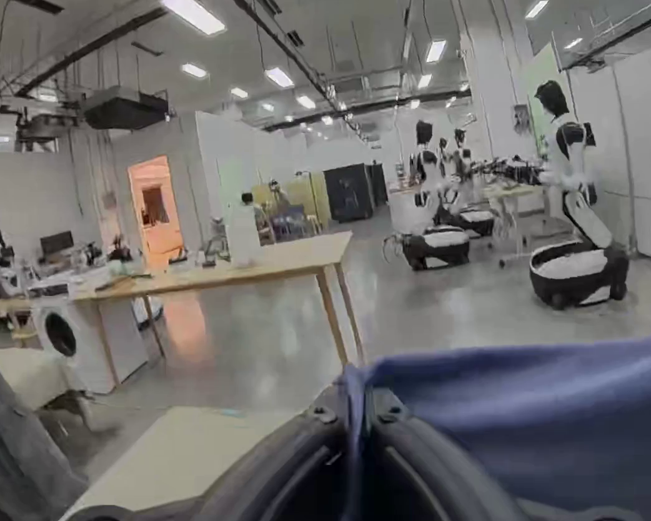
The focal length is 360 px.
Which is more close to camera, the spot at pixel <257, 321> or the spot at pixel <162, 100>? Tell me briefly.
The spot at pixel <257, 321> is the nearer one.
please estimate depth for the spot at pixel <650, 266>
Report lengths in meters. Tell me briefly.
2.15 m or so.
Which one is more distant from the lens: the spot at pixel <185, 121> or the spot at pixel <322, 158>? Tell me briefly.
Farther: the spot at pixel <322, 158>
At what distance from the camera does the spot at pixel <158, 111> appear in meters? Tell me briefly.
Its depth is about 6.12 m.
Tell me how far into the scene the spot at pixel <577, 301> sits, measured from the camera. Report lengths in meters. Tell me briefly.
1.96 m, roughly.
